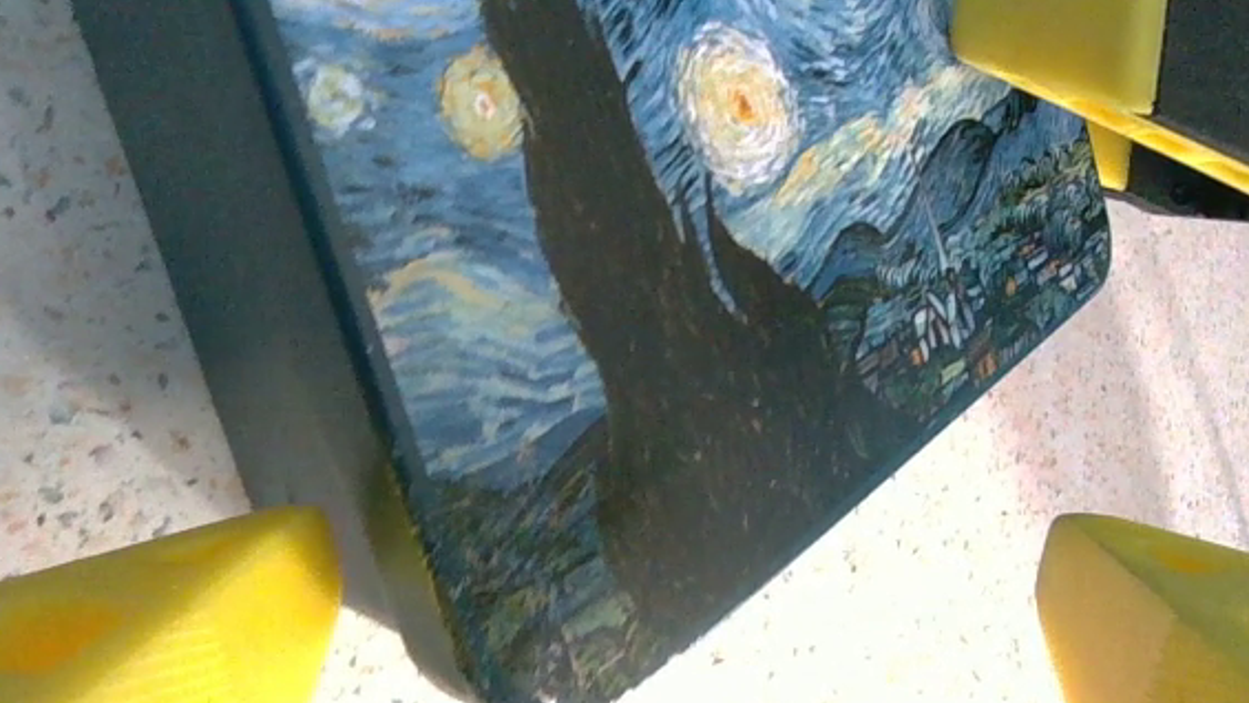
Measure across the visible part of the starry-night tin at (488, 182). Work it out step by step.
Physical size ≈ 13.8 cm
Opposite edges: (166, 259), (966, 69)
Size in the image = √((966 − 166)² + (259 − 69)²) = 822 px
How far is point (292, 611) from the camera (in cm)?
8.5
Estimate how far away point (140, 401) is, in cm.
13.2
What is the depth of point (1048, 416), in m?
0.322
